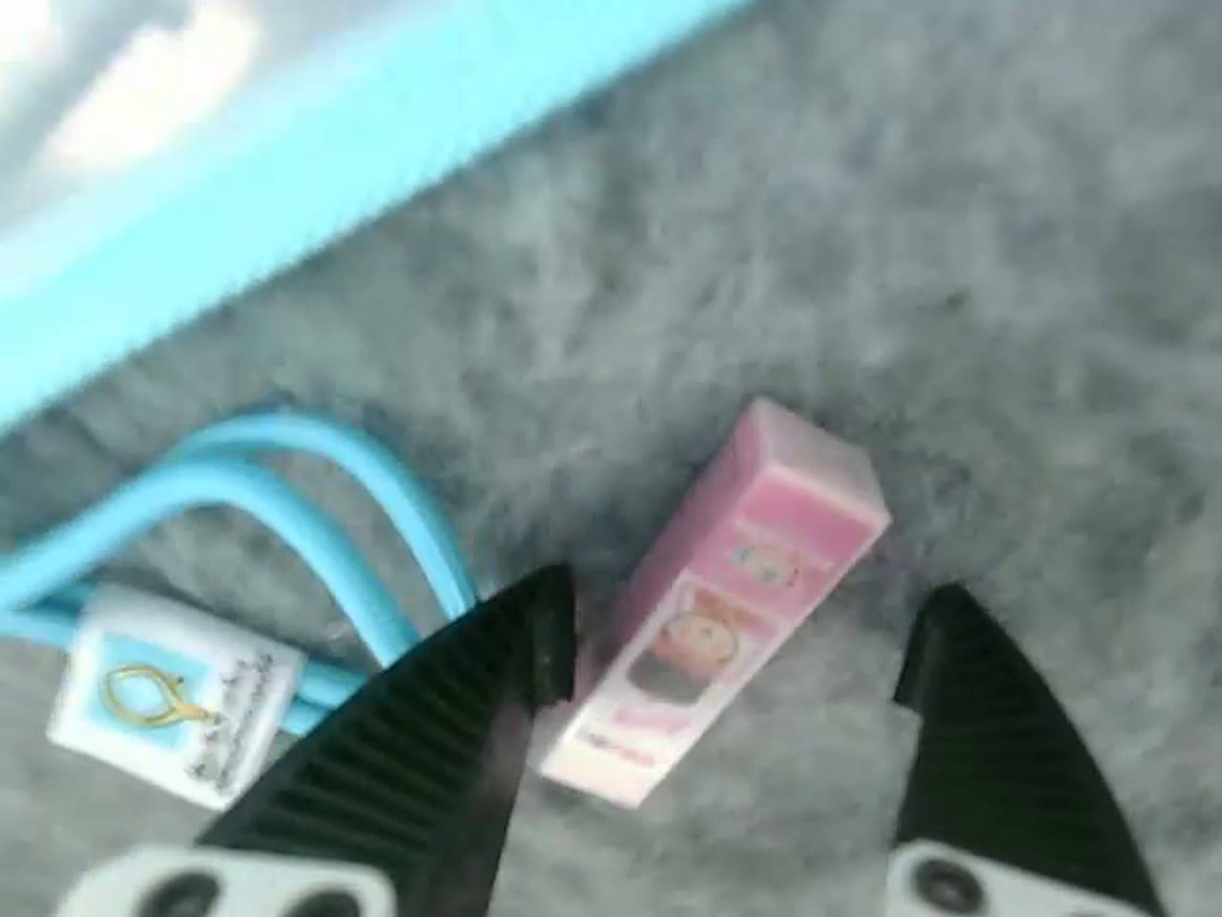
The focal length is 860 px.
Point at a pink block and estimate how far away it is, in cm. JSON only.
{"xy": [736, 575], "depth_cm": 10.2}
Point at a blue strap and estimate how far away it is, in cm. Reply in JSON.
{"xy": [294, 516], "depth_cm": 11.2}
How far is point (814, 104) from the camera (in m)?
0.089
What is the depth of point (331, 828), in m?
0.082
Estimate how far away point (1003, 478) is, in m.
0.109
